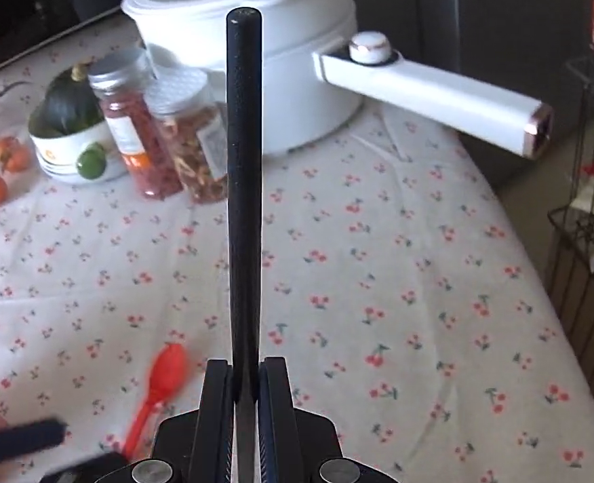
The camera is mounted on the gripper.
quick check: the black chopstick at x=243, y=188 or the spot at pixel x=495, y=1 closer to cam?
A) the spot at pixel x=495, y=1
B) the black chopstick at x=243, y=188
B

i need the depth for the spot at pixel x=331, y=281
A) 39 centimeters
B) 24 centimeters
A

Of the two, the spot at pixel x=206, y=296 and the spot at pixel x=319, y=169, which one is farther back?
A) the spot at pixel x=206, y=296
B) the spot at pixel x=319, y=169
B

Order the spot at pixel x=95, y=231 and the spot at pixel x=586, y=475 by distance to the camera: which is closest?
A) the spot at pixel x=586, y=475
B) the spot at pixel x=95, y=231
A

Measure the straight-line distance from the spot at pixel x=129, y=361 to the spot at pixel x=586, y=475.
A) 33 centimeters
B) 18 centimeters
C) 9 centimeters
A

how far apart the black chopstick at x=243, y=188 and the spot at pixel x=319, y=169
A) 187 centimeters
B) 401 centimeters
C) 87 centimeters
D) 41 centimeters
D

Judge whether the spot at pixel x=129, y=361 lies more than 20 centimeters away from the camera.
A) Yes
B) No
A

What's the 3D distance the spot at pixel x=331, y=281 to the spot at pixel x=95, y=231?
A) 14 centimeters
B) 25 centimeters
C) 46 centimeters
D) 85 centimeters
B

